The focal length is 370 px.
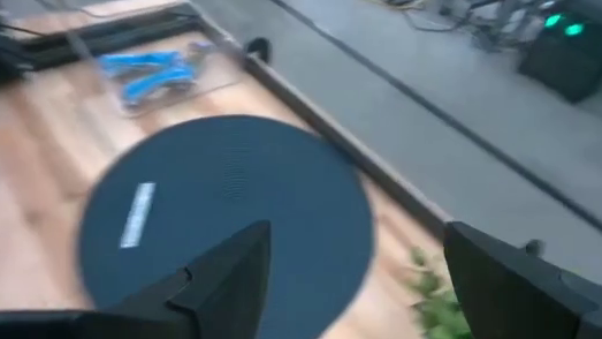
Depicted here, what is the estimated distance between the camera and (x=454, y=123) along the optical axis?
6.758 ft

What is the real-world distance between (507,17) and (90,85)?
2.98 m

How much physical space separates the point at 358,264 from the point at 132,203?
304mm

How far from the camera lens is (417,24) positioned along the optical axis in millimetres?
2812

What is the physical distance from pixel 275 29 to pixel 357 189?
2205 mm

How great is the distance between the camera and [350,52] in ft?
8.00

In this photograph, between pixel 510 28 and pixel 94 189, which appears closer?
pixel 94 189

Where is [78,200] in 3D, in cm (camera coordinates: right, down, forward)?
(-28.6, 3.9, 50.0)

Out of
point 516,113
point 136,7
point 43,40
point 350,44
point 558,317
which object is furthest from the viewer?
point 350,44

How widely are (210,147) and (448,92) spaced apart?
6.659 feet

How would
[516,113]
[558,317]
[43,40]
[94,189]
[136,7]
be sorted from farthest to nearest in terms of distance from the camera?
[516,113]
[136,7]
[43,40]
[94,189]
[558,317]

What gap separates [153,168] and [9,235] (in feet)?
0.58

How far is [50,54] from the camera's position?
2.192 feet

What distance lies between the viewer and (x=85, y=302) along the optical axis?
1.367 ft

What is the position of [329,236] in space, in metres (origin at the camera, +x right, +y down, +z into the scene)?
(0.039, 0.090, 0.500)

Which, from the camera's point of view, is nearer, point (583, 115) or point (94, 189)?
point (94, 189)

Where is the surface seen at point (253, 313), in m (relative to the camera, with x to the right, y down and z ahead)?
(-0.011, 0.034, 0.089)

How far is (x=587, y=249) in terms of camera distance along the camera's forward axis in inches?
62.12

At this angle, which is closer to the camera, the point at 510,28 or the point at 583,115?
the point at 583,115

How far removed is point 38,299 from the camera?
415mm

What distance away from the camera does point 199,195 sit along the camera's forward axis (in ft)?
1.71

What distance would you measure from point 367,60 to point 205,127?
198.3cm

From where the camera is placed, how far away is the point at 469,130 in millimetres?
2036
